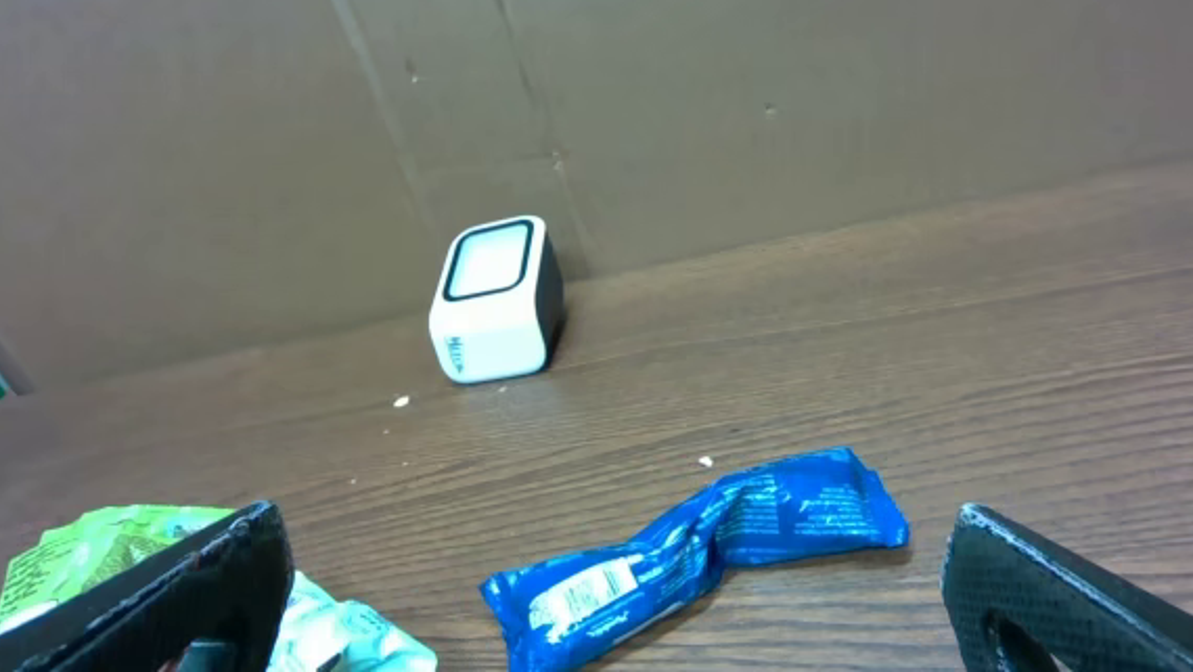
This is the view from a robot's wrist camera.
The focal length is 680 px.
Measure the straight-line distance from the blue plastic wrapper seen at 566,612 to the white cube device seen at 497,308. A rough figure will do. 11 inches
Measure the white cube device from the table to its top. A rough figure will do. 3 inches
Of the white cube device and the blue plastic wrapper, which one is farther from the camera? the white cube device
